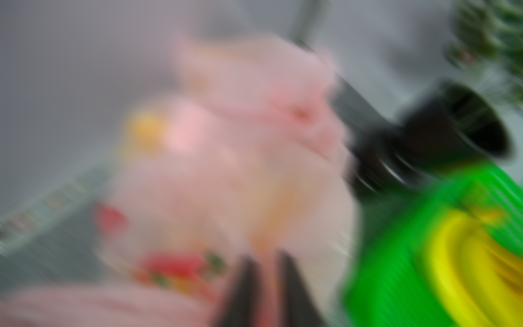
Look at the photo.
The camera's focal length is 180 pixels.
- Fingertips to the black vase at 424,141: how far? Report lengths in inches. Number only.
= 8.8
